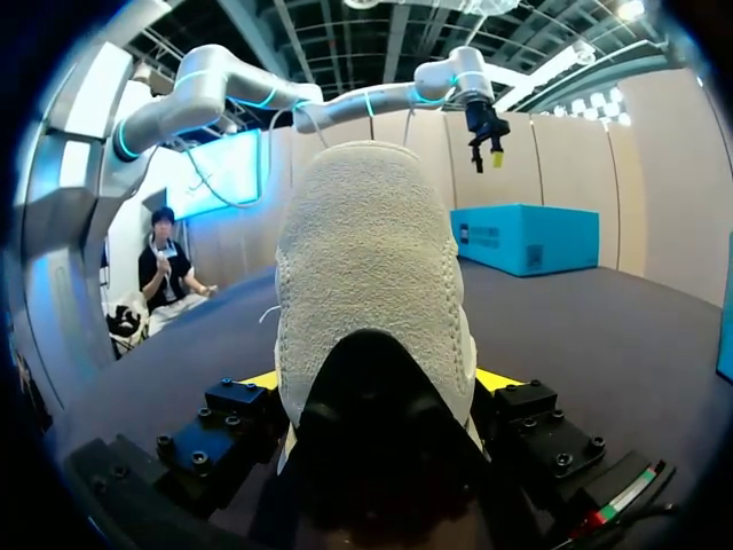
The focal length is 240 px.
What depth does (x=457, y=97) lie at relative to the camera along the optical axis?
470 millimetres

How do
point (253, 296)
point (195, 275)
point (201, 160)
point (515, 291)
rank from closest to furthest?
point (515, 291), point (253, 296), point (201, 160), point (195, 275)

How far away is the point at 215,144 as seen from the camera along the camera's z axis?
4.871 feet

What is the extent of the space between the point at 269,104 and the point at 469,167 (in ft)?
5.605

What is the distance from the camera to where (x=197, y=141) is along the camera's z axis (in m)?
1.589

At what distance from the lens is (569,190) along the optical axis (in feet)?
4.941

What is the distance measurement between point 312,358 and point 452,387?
0.047 meters

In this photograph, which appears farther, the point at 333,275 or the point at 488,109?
the point at 488,109

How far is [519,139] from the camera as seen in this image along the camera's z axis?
155.6 cm

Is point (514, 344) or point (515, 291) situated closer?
point (514, 344)

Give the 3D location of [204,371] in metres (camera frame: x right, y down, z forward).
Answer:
(-0.167, 0.084, 0.170)

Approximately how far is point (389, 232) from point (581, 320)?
0.270 metres

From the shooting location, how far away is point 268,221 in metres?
1.803

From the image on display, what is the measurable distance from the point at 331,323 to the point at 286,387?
0.029 metres

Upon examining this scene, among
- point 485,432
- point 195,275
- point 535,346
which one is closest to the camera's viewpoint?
point 485,432

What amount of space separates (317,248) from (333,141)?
1.860 metres

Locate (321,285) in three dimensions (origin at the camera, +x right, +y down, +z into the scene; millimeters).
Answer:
(-20, 1, 76)

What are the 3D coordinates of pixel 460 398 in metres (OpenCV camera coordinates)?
(0.027, 0.040, 0.073)

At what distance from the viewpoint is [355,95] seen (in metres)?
0.551

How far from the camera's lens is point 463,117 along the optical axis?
1.639 metres

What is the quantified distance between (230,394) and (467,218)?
64.7 cm

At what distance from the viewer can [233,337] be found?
0.243m

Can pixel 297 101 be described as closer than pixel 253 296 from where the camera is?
No
